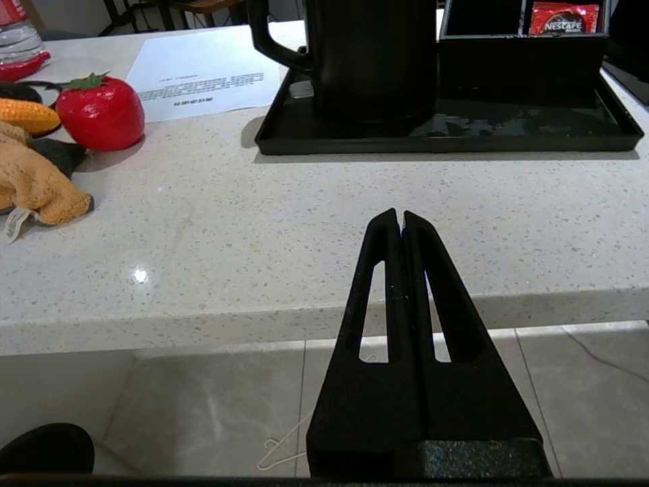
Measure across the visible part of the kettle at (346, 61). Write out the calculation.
Real size ≈ 16.2 cm
Opposite edges: (276, 61), (436, 61)
Size in the image = 436 - 276 = 160 px
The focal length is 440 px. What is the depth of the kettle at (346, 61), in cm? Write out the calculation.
Depth = focal length × real size / size in the image = 440 × 16.2 / 160 = 44.5 cm
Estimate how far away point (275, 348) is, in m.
1.242
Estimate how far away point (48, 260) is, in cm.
34.7
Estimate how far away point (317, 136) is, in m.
0.447
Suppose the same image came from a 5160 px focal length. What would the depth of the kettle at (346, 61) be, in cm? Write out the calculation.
Depth = focal length × real size / size in the image = 5160 × 16.2 / 160 = 522.5 cm
